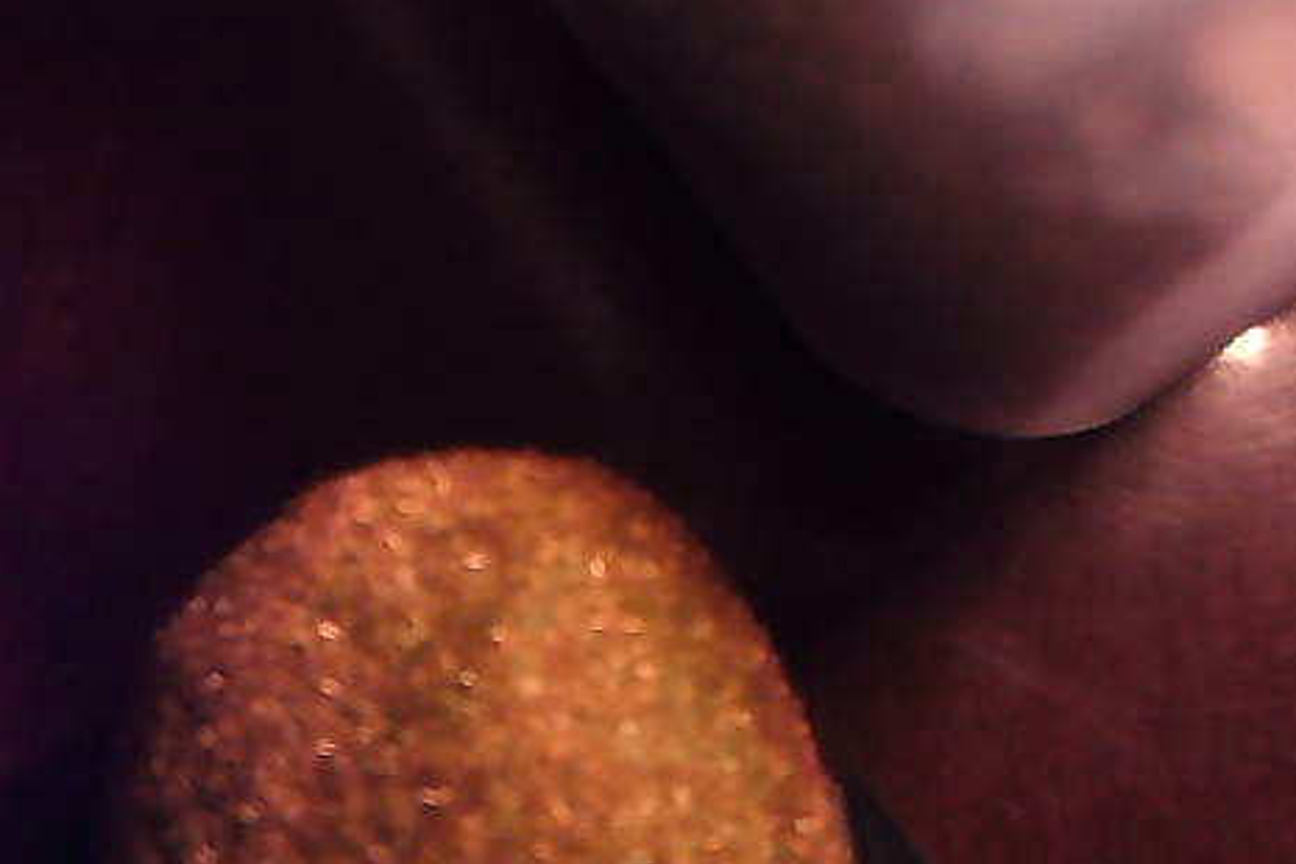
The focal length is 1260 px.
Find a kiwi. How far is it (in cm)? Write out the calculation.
Pixel: (469, 723)
Edges: (140, 713), (801, 713)
Size in pixels = 801 - 140 = 661 px
Physical size ~ 4.4 cm
Distance = focal length * physical size / size in pixels = 1260 * 4.4 / 661 = 8.4 cm
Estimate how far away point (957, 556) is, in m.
0.140
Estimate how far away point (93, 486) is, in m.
0.136
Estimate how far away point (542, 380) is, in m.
0.144
